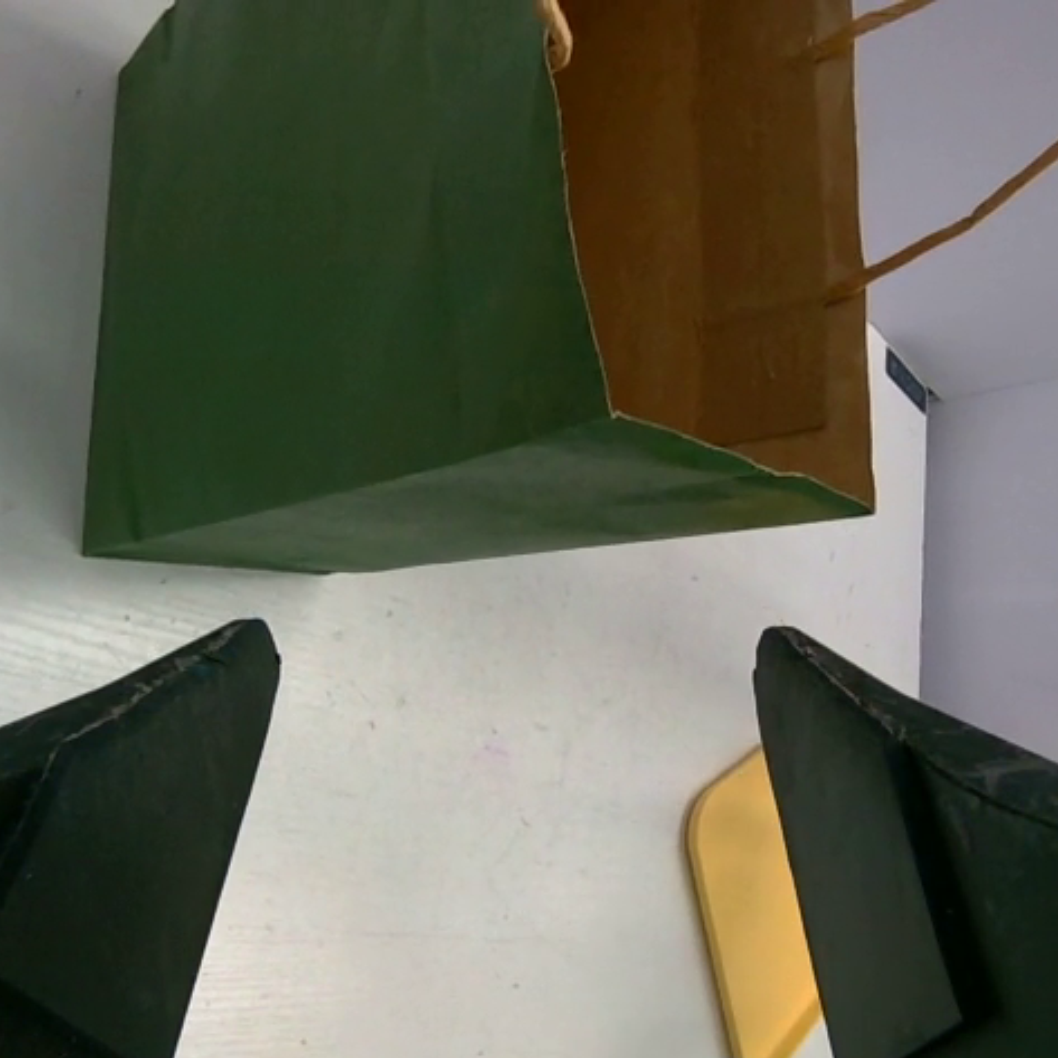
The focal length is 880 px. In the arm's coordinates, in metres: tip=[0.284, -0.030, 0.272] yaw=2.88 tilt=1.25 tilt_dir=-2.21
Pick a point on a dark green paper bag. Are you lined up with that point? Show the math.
Dark green paper bag: at (359, 323)
Where the gripper would land if lowered straight down: (19, 683)
Gap right in the picture ≈ 0.006 m
Gap up in the picture ≈ 0.080 m
Picture right, in the arm's axes = (cos(yaw), sin(yaw)) = (cos(2.88), sin(2.88)) = (-0.966, 0.259)
Picture up, in the arm's axes = (-sin(yaw), cos(yaw)) = (-0.259, -0.966)
Move = gap right × picture right + gap up × picture up = 0.006 × (-0.966, 0.259) + 0.080 × (-0.259, -0.966) = (-0.027, -0.076) m
Goal = tip + move = (0.284, -0.030) + (-0.027, -0.076) = (0.257, -0.106) m
Distance to move = √((-0.027)² + (-0.076)²) = 0.081 m
Lined up (within 0.02 m)? 0.081 ≥ 0.02, so no
